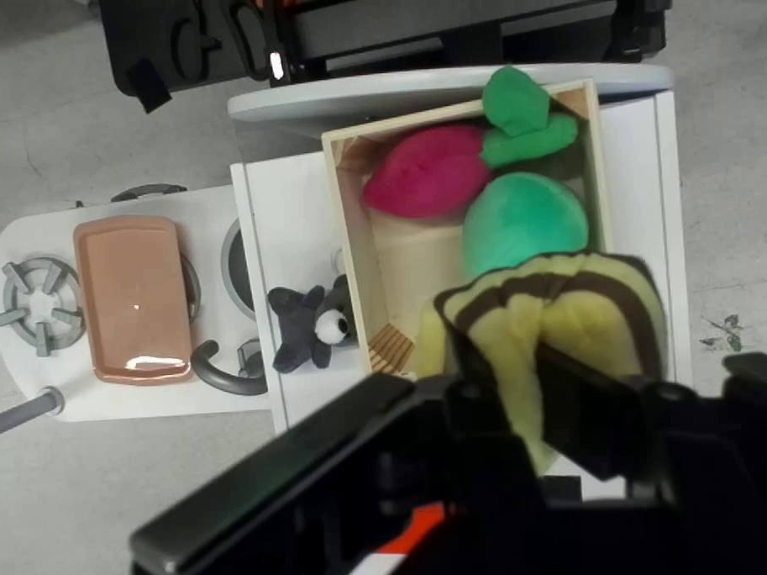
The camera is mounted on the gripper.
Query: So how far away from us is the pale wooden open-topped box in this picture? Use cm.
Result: roughly 37.4 cm
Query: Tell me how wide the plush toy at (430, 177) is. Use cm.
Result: roughly 4.4 cm
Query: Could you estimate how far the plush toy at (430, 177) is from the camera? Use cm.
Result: roughly 30.9 cm
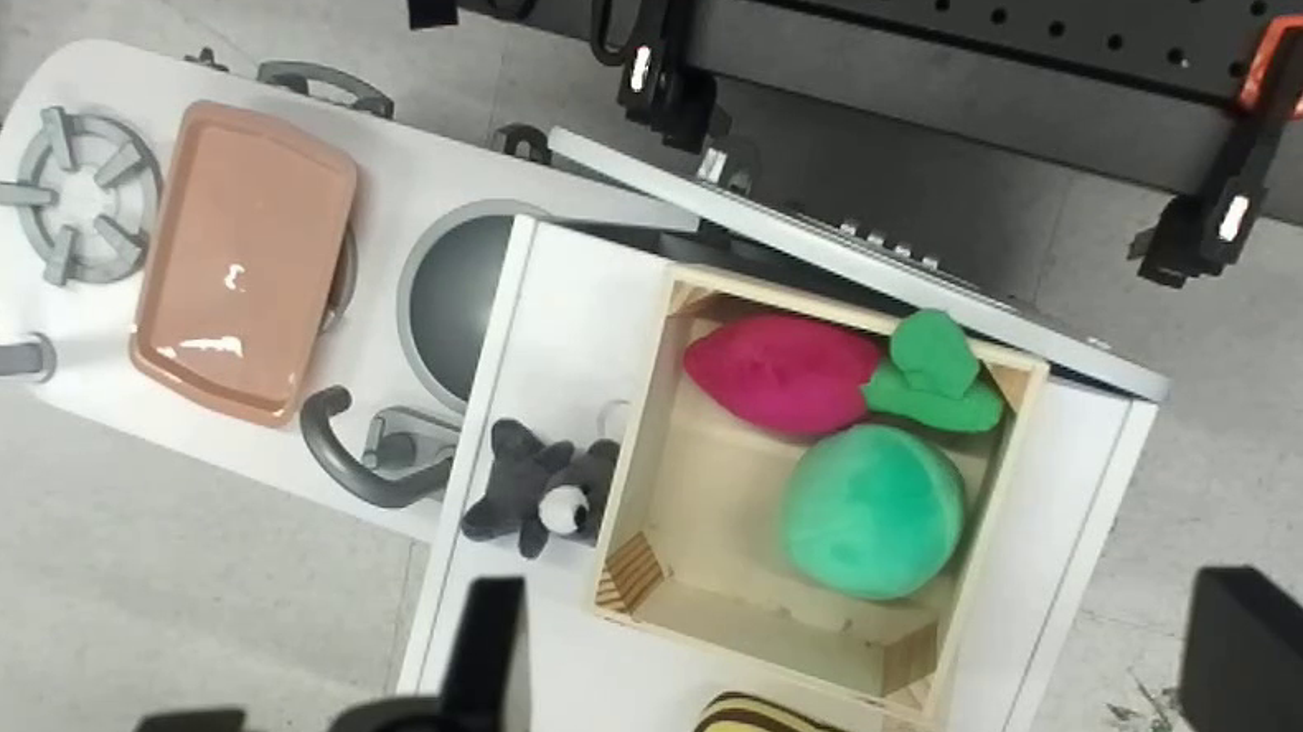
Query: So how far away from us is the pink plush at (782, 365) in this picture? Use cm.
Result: roughly 42.2 cm
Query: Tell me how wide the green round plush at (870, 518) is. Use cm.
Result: roughly 6.2 cm
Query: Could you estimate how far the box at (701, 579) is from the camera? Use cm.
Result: roughly 50.0 cm
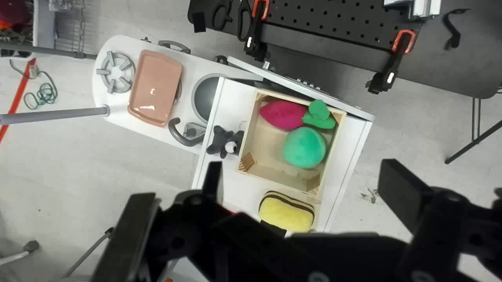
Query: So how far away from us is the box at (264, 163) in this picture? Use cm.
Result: roughly 49.8 cm
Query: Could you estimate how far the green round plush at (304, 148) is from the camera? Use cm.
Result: roughly 41.1 cm
